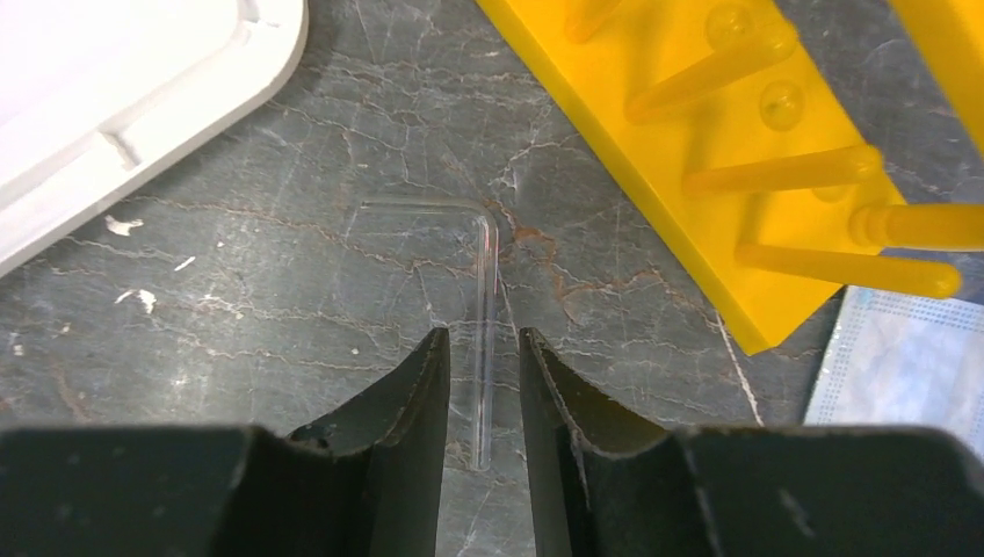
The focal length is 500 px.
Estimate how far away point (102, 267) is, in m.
0.161
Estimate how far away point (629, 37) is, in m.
0.161
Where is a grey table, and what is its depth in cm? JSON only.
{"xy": [290, 289], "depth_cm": 17.0}
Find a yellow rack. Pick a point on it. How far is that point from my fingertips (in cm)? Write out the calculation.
Where the fingertips would meet: at (484, 336), depth ≈ 15.0 cm
Yellow rack: at (720, 151), depth ≈ 17.0 cm
Forward = object depth − fingertip depth = 17.0 − 15.0 = 2.0 cm
Right of the fingertips ≈ 8.0 cm
Down from the fingertips ≈ -6.0 cm
Straight-line distance = √(forward² + right² + down²) = √(2.0² + 8.0² + (-6.0)²) = 10.2 cm
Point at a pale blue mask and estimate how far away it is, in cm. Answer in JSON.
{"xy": [899, 360], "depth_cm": 20.2}
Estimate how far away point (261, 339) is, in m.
0.170
